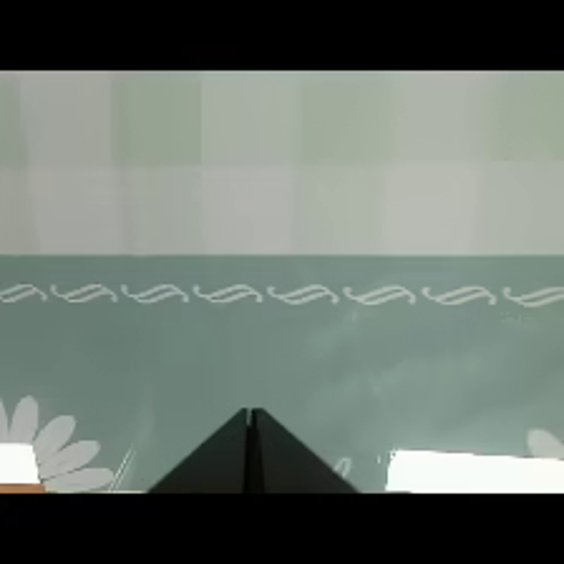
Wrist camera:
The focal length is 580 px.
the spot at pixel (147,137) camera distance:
25.7 centimeters.
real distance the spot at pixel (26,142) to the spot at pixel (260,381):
15.9 centimeters.
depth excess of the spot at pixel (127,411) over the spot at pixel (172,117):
5.8 centimeters.
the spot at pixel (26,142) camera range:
26.2 centimeters.
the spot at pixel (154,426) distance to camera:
31.2 centimeters.
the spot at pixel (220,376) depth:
29.6 centimeters.
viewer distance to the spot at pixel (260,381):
29.4 centimeters.
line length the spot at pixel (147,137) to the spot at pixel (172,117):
1.5 centimeters.
